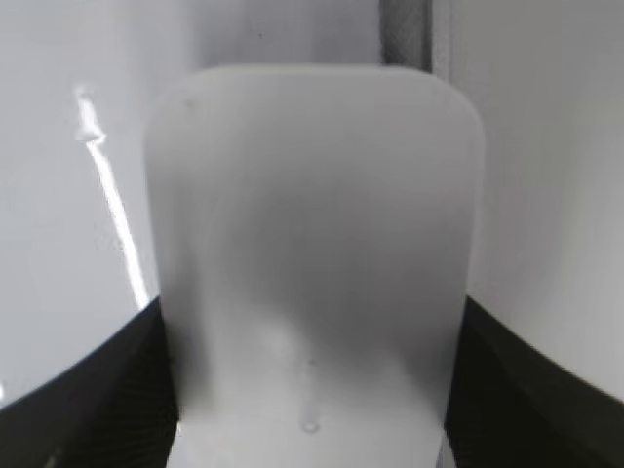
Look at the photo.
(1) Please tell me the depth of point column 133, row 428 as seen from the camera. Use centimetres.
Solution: 8.2 centimetres
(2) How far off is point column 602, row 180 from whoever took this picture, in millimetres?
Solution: 146 millimetres
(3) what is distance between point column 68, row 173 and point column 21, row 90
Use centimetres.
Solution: 3.1 centimetres
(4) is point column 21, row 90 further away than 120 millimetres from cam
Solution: yes
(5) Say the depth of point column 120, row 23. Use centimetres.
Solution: 14.6 centimetres
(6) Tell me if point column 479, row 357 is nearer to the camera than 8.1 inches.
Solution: yes
